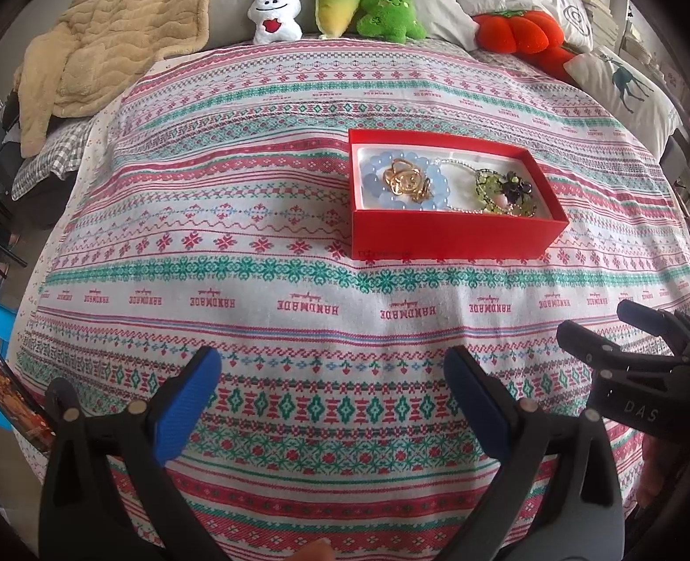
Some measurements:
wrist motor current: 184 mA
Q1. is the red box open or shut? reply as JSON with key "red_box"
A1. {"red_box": "open"}

Q2. How far is the surface at (186, 403) from me, looking through this camera? Answer in cm.
A2. Depth: 7.3 cm.

Q3. Can you tell how far the patterned cloth @ (253, 216) is from the camera? Answer in cm.
A3. It's roughly 20.6 cm from the lens.

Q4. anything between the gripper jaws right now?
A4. No, the jaws are apart and not holding anything.

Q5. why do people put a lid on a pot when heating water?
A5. It keeps the heat in so the water boils faster.

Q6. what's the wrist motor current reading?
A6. The wrist motor current reads 184 mA.

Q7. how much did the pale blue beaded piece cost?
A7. can't tell from a photo

Q8. Please determine how far apart the surface at (186, 403) and the red box @ (452, 236) are. Answer in cm.
A8. 18.4 cm or so.

